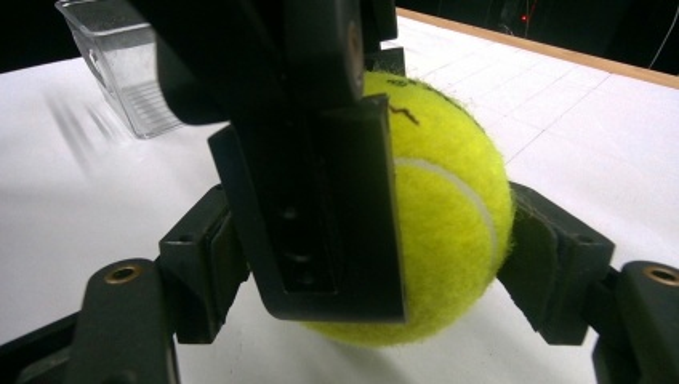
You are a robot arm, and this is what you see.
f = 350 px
The camera depth at the surface at [109, 132] is 249 millimeters.
distance from the surface at [646, 216] to the surface at [594, 98] is roughly 146 millimeters
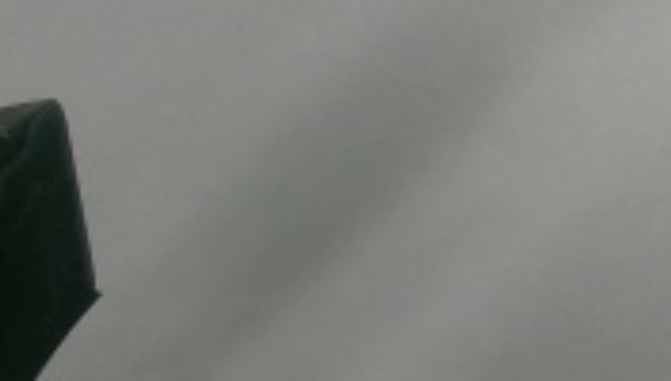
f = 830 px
The camera depth at the surface at [634, 363] is 183 millimeters.
distance from the surface at [508, 43] to the surface at [13, 66] is roughly 97 millimeters
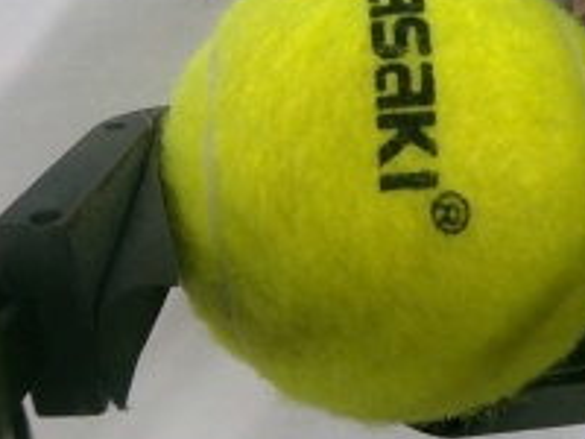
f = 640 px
The camera depth at the surface at [299, 261] is 67 millimeters.
distance from the surface at [118, 311] to the surface at [320, 62] is roughly 39 millimeters
